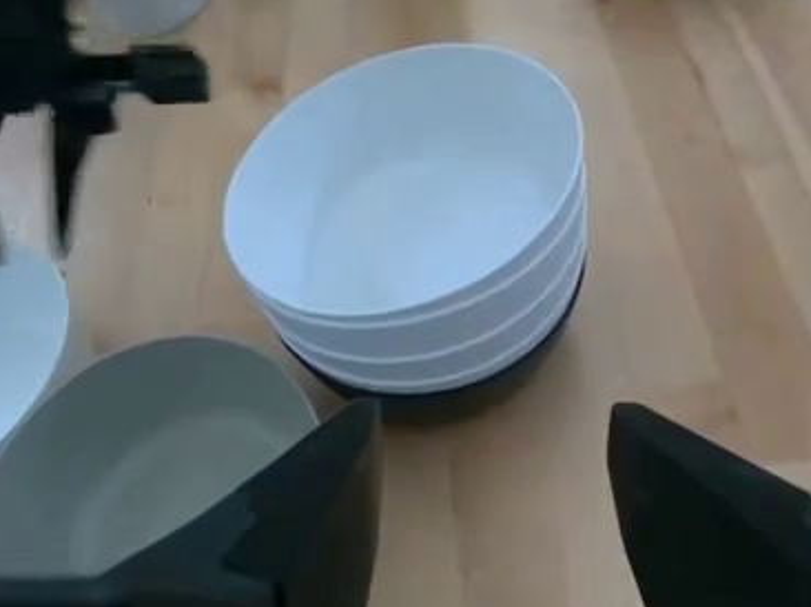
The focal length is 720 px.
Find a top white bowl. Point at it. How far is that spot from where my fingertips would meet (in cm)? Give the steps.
Where the fingertips would meet: pixel (497, 450), depth ≈ 10.9 cm
Top white bowl: pixel (406, 178), depth ≈ 36.4 cm
Ahead = object depth - fingertip depth = 36.4 - 10.9 = 25.5 cm
Right of the fingertips ≈ -2.1 cm
Down from the fingertips ≈ -9.5 cm
Straight-line distance = √(ahead² + right² + down²) = √(25.5² + (-2.1)² + (-9.5)²) = 27.3 cm
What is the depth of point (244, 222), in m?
0.316
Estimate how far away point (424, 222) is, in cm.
35.0
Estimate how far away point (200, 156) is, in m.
0.503
